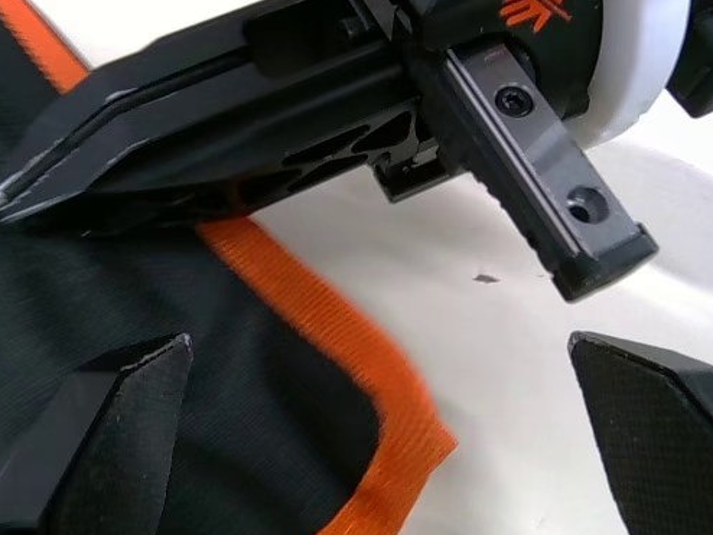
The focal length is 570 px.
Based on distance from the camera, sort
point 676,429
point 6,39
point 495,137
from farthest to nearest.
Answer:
point 6,39 > point 495,137 > point 676,429

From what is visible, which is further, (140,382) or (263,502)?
(263,502)

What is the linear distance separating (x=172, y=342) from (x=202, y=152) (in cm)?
3.5

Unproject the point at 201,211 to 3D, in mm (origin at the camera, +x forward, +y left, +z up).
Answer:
(117, 32, 12)

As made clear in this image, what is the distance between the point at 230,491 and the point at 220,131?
0.07m

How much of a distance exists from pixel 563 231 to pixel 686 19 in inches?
1.80

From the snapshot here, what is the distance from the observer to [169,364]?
8.9 centimetres

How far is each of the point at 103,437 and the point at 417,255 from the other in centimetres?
10.3

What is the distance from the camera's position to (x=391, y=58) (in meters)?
0.11

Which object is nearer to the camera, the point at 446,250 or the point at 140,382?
the point at 140,382

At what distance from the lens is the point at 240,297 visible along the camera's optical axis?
0.13 m

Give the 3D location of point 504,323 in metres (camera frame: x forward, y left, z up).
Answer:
(0.150, -0.038, -0.015)

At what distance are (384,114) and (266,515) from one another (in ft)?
0.26

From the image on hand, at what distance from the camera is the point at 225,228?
0.422ft

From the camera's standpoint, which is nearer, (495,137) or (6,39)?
(495,137)

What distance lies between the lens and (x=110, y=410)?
6.7cm

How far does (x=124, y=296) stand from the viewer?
4.51 inches

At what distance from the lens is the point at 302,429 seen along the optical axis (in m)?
0.12

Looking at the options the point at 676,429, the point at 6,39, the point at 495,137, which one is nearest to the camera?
the point at 676,429

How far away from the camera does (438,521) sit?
11.7 centimetres

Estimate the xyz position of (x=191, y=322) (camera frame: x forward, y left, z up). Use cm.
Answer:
(11.9, 3.5, -1.2)

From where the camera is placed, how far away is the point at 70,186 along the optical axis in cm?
10.0

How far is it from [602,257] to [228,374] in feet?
0.25
